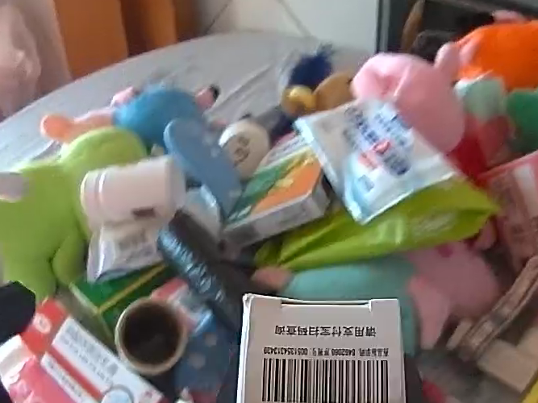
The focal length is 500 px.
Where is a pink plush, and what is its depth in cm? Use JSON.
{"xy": [419, 89], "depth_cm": 37.1}
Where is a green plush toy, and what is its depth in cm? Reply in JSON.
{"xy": [39, 230], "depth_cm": 39.0}
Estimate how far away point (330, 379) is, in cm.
9.2
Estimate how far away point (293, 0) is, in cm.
83.4
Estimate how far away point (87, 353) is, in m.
0.300
